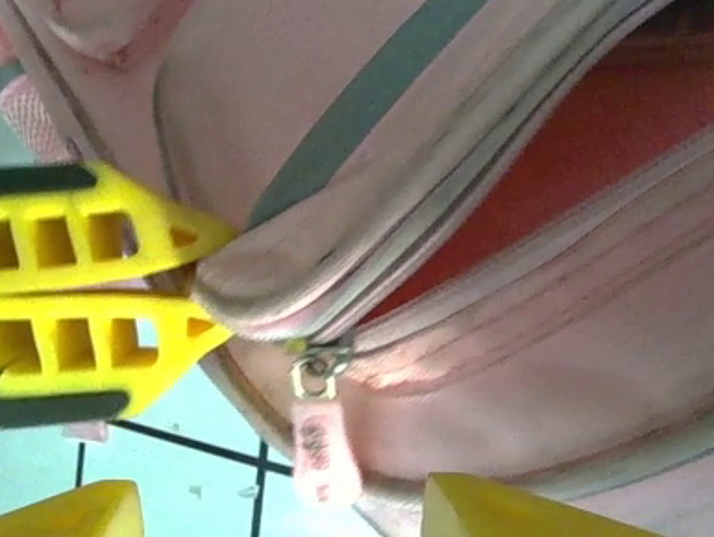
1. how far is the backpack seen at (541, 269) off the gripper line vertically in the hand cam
0.8 cm up
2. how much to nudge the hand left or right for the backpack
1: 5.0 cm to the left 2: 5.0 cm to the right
2
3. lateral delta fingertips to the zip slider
1.0 cm to the right
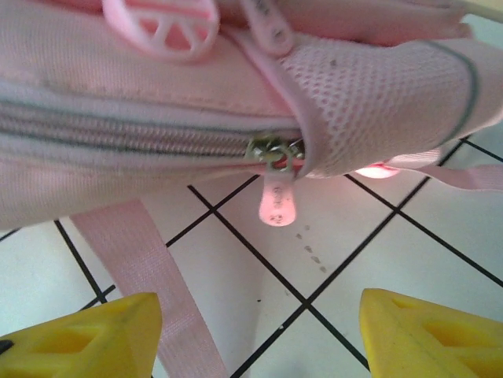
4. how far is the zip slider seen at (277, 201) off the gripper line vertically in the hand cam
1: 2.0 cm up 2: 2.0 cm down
1
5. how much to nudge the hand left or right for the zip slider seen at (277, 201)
0.7 cm to the right
